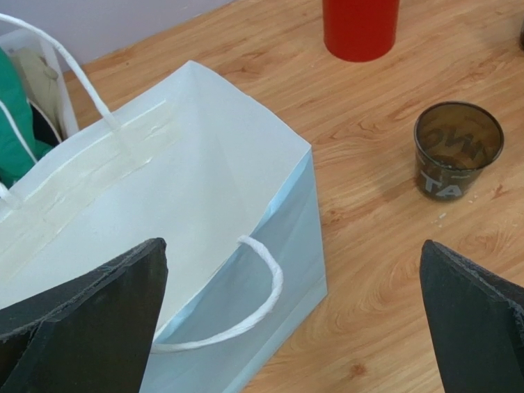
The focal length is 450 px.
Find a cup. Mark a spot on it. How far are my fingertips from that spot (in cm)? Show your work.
Where the fingertips would meet: at (292, 254), depth ~ 14.9 cm
Cup: at (459, 135), depth ~ 51.3 cm
Ahead = object depth - fingertip depth = 51.3 - 14.9 = 36.4 cm
Right of the fingertips ~ 18.9 cm
Down from the fingertips ~ -8.8 cm
Distance = sqrt(ahead**2 + right**2 + down**2) = sqrt(36.4**2 + 18.9**2 + (-8.8)**2) = 41.9 cm
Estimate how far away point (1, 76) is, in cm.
46.1
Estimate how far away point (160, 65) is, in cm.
68.2
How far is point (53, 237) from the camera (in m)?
0.299
